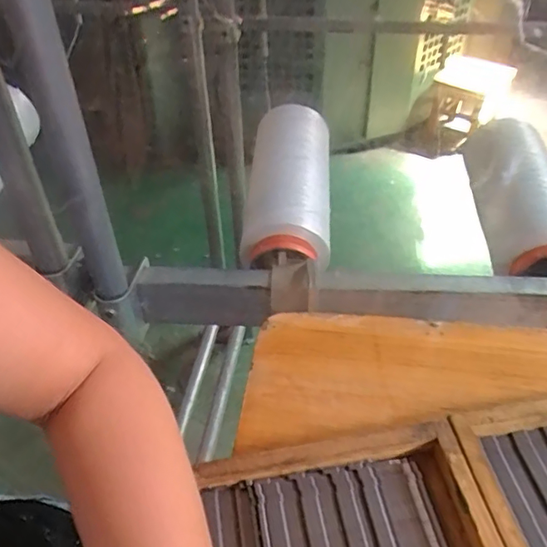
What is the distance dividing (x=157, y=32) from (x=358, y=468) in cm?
117.1

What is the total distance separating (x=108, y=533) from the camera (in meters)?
0.26

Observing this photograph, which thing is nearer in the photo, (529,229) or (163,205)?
(529,229)

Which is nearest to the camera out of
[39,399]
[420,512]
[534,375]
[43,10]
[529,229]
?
[39,399]

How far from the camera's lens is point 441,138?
221.2 cm

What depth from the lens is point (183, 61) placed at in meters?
1.15

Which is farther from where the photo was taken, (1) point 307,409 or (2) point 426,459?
(1) point 307,409

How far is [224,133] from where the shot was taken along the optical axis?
1.19 m

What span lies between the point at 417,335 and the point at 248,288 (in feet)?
0.61

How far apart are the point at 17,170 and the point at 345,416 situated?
1.174 ft

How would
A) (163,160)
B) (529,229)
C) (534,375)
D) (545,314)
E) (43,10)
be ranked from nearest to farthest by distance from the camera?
(43,10) < (534,375) < (545,314) < (529,229) < (163,160)

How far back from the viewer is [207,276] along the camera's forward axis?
57.1 centimetres

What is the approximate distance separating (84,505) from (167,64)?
113.6 cm

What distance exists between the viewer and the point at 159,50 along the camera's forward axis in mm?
1251

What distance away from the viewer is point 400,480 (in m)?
0.36

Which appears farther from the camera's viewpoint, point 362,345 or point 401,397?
point 362,345

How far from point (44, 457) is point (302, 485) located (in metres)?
0.57

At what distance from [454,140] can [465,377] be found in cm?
191.2

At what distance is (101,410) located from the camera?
0.29m

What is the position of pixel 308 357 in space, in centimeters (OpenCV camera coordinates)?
(3.0, 7.1, 45.0)

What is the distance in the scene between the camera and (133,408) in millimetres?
302

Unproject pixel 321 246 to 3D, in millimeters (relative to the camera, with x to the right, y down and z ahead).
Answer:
(54, -31, 607)

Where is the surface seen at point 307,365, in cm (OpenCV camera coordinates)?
(2.8, 7.6, 44.4)
